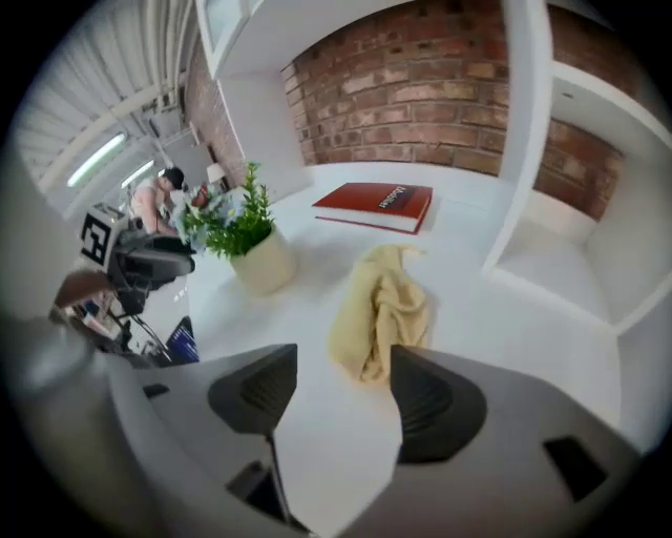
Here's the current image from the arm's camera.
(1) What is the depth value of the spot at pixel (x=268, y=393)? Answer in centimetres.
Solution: 6.0 cm.
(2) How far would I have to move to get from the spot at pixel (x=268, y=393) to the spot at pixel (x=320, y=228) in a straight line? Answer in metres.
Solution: 0.333 m.
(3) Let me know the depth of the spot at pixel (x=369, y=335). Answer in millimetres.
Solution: 152 mm.
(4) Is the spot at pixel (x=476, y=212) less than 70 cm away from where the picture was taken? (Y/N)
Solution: Y.
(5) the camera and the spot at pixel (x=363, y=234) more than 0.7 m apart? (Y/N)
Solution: N.
